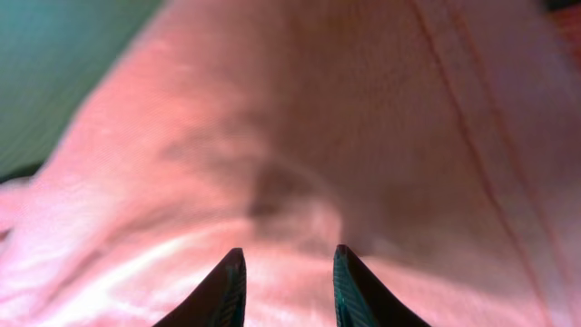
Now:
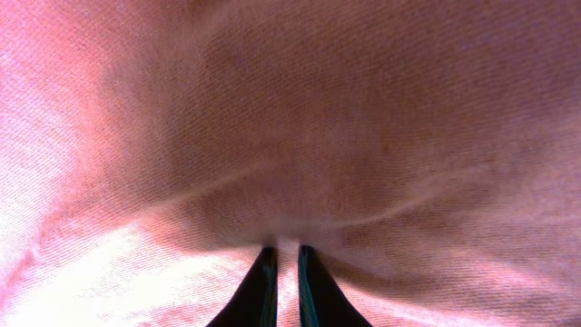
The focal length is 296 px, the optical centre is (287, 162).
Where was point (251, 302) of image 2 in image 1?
on the gripper
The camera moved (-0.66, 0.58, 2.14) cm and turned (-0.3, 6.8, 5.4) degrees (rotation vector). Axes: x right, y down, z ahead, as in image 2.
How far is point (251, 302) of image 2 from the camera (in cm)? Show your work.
Same point in image 1: it moves with the camera, so can't triangulate
Depth ≈ 6.1 cm
